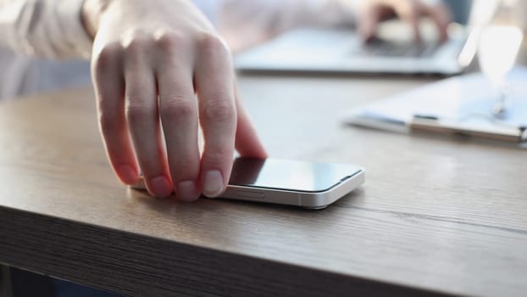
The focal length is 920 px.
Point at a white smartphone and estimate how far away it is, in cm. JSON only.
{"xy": [291, 182], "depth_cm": 52.3}
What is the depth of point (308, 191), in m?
0.503
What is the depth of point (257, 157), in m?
0.587
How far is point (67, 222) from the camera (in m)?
0.502
